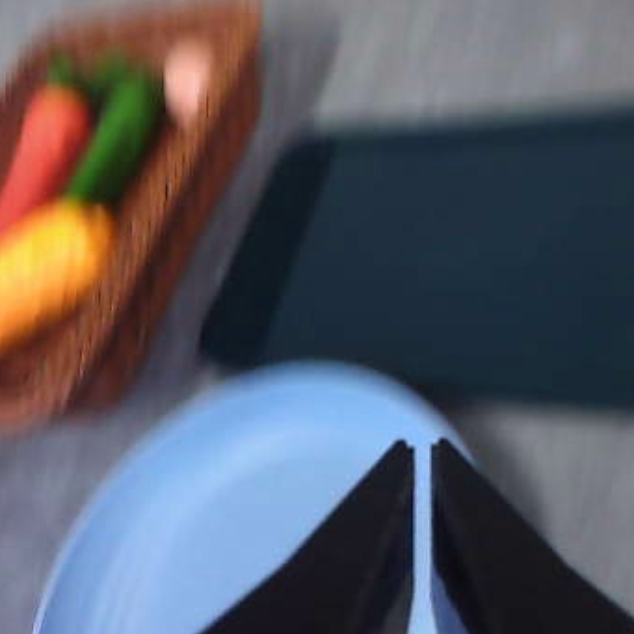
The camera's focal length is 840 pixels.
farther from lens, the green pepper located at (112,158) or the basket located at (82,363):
The green pepper
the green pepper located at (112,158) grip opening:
31 millimetres
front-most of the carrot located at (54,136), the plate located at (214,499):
The plate
